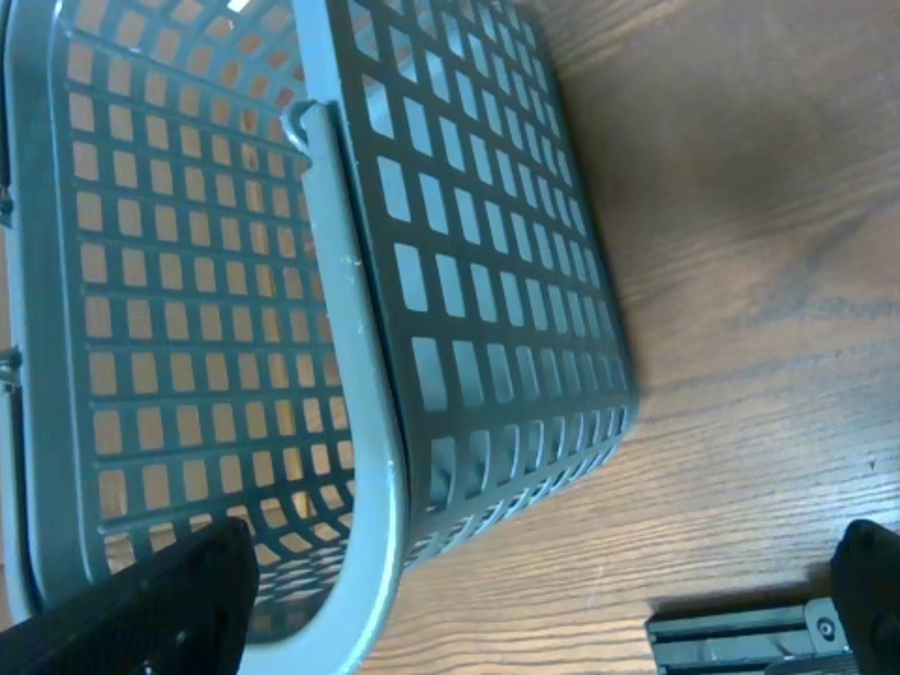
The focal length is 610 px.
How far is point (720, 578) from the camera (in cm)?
38.2
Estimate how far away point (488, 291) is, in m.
0.246
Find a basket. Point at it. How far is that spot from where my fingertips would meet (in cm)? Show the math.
Where the fingertips would meet: at (532, 554), depth ≈ 9.5 cm
Basket: at (315, 359), depth ≈ 42.5 cm
Ahead = object depth − fingertip depth = 42.5 − 9.5 = 33.0 cm
Right of the fingertips ≈ -15.5 cm
Down from the fingertips ≈ -1.9 cm
Distance = √(ahead² + right² + down²) = √(33.0² + (-15.5)² + (-1.9)²) = 36.5 cm
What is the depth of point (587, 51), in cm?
44.9
